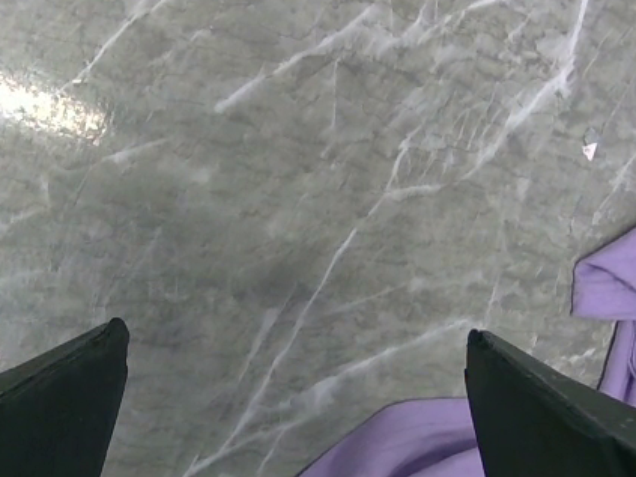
Q1. The point at (136, 268) — depth in mm? Roughly is fine.
A1. 228

Q2. The point at (385, 212) — depth in mm? Roughly is fine.
A2. 267

Q3. The point at (394, 95) — depth in mm? Roughly is fine.
A3. 262

Q4. The point at (269, 357) — depth in mm? Roughly is fine.
A4. 253

Q5. The point at (179, 292) — depth in mm? Roughly is fine.
A5. 235

